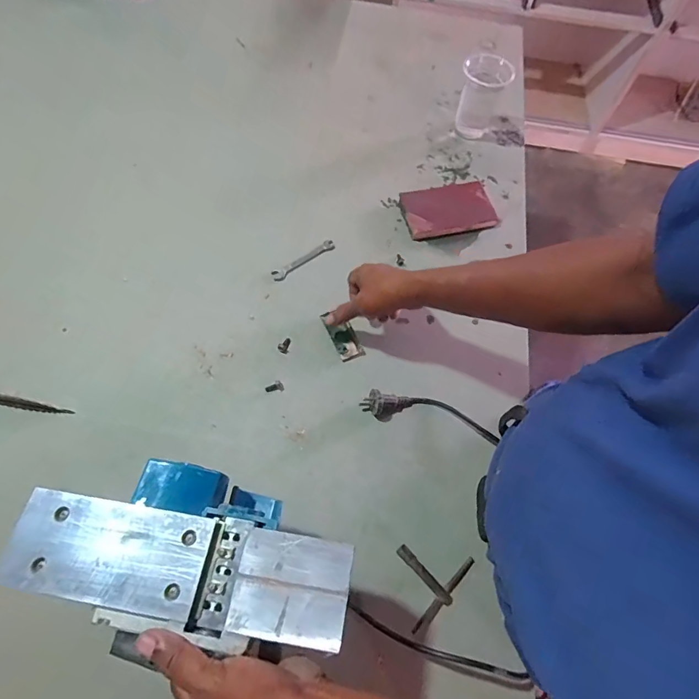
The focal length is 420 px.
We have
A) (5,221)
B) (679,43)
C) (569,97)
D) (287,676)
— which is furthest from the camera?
(569,97)

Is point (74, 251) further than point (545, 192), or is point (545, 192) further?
point (545, 192)

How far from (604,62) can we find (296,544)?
2456 mm

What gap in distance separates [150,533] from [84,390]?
12.15 inches

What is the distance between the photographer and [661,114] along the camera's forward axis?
2091 mm

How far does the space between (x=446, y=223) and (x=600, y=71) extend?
201.9 cm

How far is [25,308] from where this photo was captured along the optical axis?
2.104ft

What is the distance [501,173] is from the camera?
80.1cm

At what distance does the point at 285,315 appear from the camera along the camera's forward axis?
0.637 meters

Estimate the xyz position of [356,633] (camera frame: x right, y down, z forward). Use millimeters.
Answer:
(8, 311, 466)

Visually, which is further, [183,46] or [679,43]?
[679,43]

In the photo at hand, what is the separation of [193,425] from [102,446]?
0.379ft

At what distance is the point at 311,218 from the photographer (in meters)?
0.732

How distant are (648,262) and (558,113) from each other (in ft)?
7.533

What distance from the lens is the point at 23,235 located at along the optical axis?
2.267 ft

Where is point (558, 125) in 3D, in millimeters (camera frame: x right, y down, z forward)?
(1003, -1072, 2035)

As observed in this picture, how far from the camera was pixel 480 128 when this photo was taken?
0.847 m

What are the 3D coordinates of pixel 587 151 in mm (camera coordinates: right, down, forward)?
(1181, -981, 2101)

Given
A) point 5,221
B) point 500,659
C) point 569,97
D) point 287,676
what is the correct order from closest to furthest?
point 287,676
point 500,659
point 5,221
point 569,97

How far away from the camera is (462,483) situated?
1.798 feet

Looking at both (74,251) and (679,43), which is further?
(679,43)

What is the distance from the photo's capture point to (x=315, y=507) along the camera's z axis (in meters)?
0.527

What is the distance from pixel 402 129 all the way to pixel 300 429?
25.02 inches
